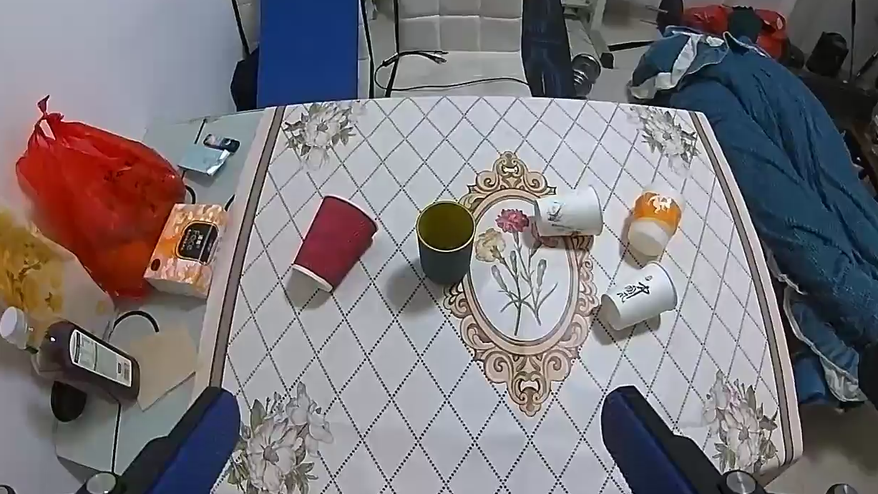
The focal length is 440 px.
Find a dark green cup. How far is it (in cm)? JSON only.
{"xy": [446, 228], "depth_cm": 54.9}
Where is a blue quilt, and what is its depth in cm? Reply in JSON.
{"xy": [732, 89], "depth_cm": 133.2}
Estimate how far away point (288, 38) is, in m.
1.105
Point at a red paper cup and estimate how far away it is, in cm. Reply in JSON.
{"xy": [338, 237], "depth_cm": 56.4}
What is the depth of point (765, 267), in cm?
58.1
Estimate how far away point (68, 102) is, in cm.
55.2
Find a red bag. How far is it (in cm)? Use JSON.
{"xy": [100, 192], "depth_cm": 52.4}
